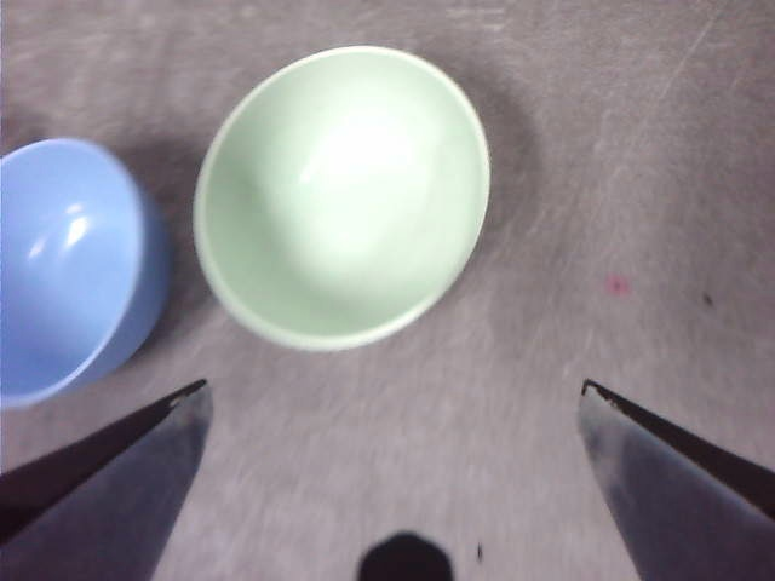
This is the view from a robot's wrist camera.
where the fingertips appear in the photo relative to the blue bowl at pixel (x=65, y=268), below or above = Below.
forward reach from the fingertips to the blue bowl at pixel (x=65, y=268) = 20 centimetres.
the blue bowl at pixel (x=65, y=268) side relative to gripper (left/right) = Left.
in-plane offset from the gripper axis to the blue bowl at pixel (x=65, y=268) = Left 20 centimetres / down 4 centimetres.
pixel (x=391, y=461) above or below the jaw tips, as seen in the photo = Below.
